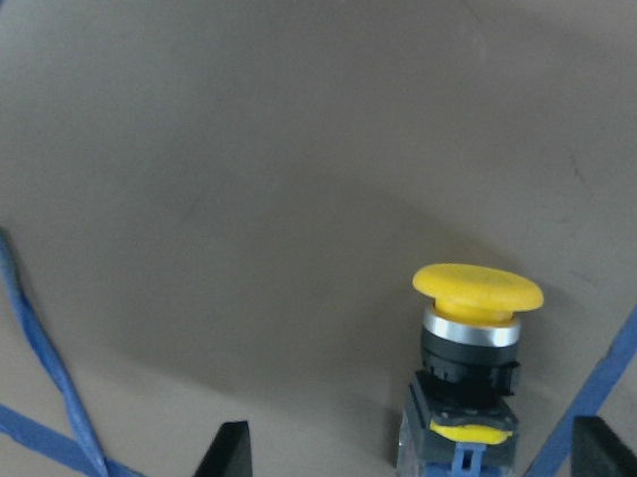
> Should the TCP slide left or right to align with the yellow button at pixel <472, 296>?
Going by the photo, right.
